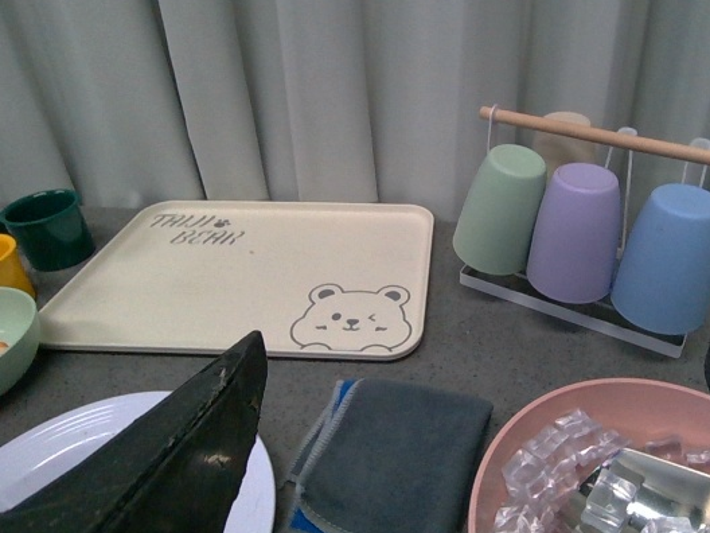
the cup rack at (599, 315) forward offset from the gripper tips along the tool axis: 32 centimeters
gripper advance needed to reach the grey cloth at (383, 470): 16 centimeters
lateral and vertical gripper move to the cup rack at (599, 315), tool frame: right: 15 centimeters; down: 26 centimeters
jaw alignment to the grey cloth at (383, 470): left: 4 centimeters; down: 26 centimeters
